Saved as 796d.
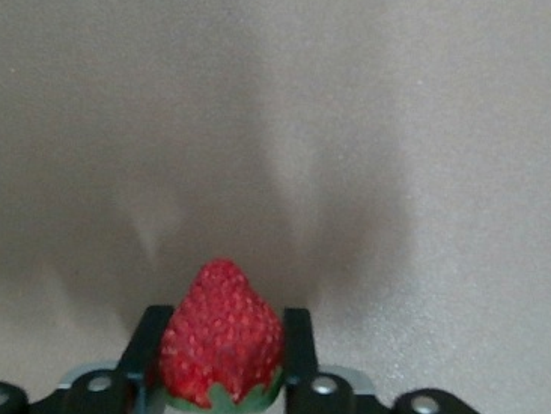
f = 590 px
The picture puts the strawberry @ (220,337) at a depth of 12.8 centimeters.
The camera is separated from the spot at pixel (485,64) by 14.5 centimeters.
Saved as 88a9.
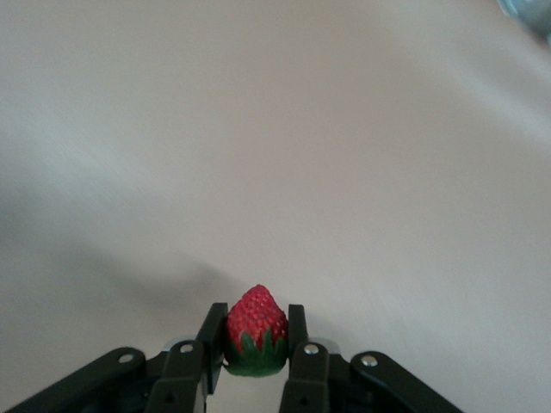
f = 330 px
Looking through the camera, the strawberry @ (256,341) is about 13.0 centimeters away.
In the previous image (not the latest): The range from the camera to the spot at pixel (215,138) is 14.8 centimeters.
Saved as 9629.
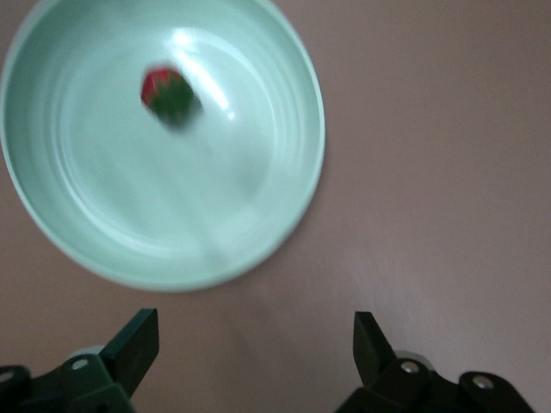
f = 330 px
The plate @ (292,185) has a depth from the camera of 21.9 centimeters.
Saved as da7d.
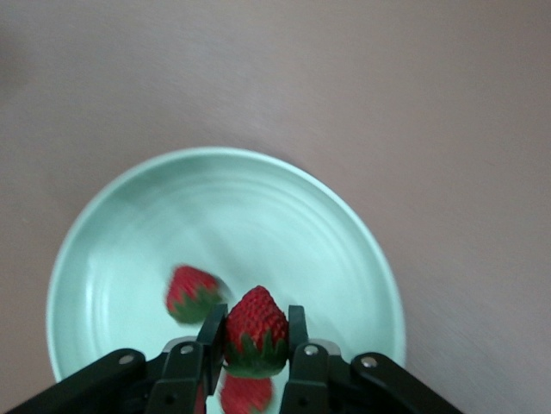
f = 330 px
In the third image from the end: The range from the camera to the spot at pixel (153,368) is 11.3 centimeters.
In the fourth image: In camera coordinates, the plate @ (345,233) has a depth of 18.8 centimeters.
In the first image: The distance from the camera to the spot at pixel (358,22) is 14.3 centimeters.
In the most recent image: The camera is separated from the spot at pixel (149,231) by 19.8 centimeters.
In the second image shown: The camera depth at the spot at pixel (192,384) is 9.1 centimeters.
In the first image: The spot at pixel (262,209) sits 15.2 centimeters from the camera.
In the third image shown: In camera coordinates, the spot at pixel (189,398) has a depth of 24.7 centimeters.
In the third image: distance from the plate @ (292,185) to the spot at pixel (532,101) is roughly 17.7 centimeters
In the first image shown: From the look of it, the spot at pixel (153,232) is 15.2 centimeters from the camera.
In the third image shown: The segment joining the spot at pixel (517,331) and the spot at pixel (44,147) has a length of 35.6 centimeters.
